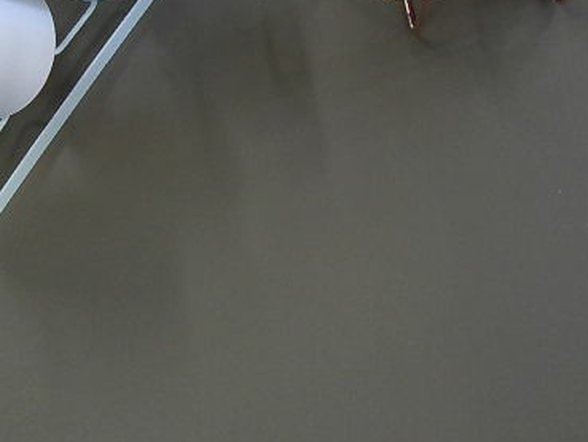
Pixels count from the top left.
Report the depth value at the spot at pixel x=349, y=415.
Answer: About 42.4cm
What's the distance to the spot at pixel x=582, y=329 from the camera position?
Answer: About 41.6cm
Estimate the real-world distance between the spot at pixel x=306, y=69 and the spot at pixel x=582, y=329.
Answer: About 21.9cm
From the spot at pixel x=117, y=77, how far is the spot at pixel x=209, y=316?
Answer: About 15.8cm
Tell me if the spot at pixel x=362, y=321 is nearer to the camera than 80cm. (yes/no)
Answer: Yes
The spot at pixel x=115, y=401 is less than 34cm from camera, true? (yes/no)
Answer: No
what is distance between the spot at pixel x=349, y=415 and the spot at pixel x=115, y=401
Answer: About 13.5cm
